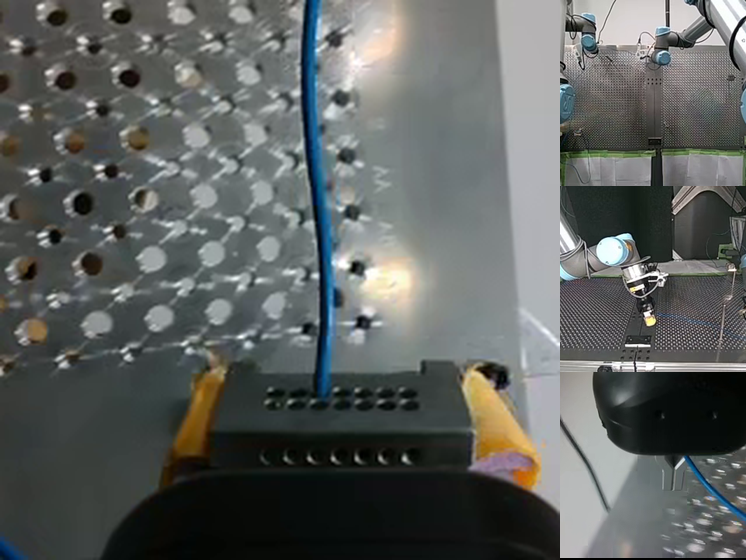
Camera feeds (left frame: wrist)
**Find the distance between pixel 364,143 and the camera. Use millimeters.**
Approximately 248 millimeters.

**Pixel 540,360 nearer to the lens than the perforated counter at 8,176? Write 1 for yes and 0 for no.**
0

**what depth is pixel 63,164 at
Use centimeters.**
Around 23.3 centimeters.

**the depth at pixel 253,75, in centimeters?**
Looks like 24.2 centimeters.

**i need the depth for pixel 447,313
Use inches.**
Roughly 10.0 inches.

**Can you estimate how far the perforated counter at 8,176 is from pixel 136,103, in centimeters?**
My estimate is 4.6 centimeters.

